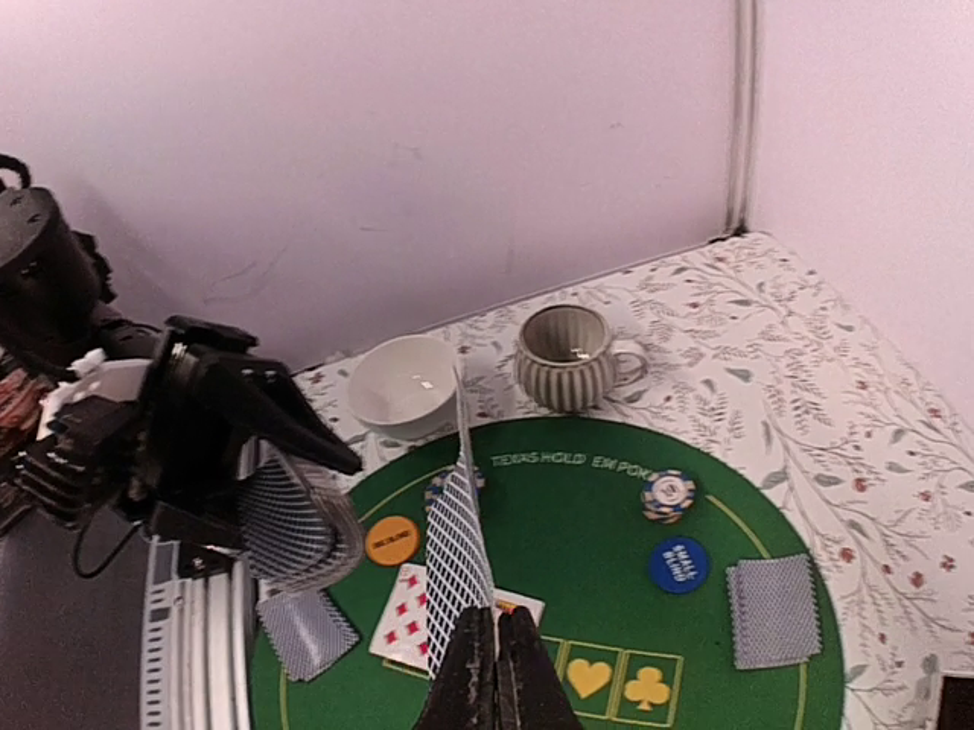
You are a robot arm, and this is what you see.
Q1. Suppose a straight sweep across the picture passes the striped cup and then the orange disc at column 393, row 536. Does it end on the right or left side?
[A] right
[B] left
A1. B

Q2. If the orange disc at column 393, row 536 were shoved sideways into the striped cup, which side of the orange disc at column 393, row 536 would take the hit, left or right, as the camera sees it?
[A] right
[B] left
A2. A

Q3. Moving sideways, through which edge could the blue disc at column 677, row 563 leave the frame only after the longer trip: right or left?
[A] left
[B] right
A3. A

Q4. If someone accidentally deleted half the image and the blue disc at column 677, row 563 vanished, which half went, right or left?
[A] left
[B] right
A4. B

